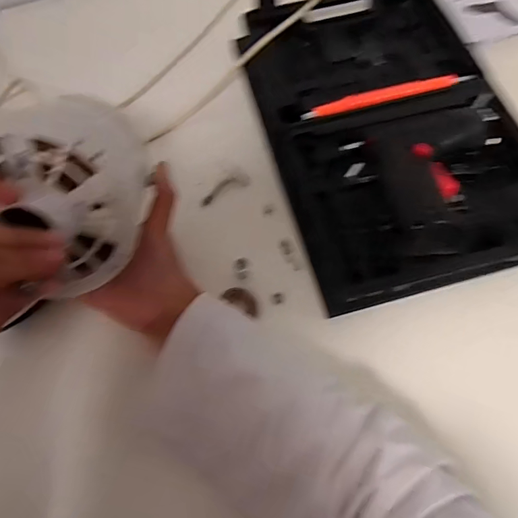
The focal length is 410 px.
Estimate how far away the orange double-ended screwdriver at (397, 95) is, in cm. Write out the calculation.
Edges: (301, 117), (473, 76)
Physical size parallel to the image plane ≈ 17.2 cm
Size in the image = sqrt((473 - 301)^2 + (117 - 76)^2) = 177 px
Distance from the camera = focal length * physical size / size in the image = 410 * 17.2 / 177 = 39.8 cm
